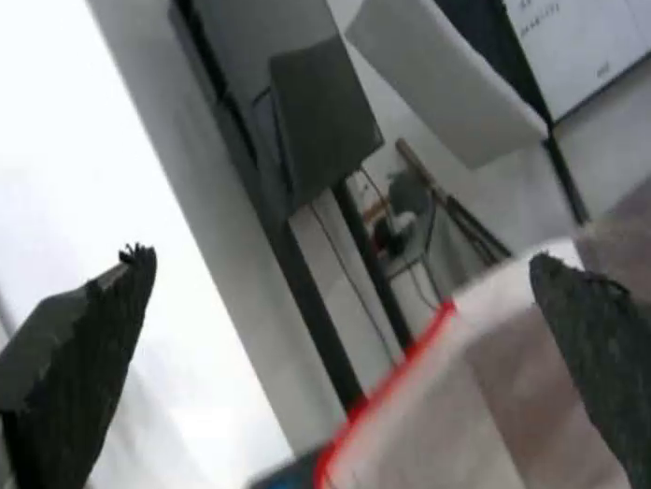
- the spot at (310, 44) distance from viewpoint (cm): 120.8
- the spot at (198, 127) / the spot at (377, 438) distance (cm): 80.6
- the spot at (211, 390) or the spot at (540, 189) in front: spot at (211, 390)
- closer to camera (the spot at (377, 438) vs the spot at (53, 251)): spot at (377, 438)
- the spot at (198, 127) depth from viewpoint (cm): 98.1
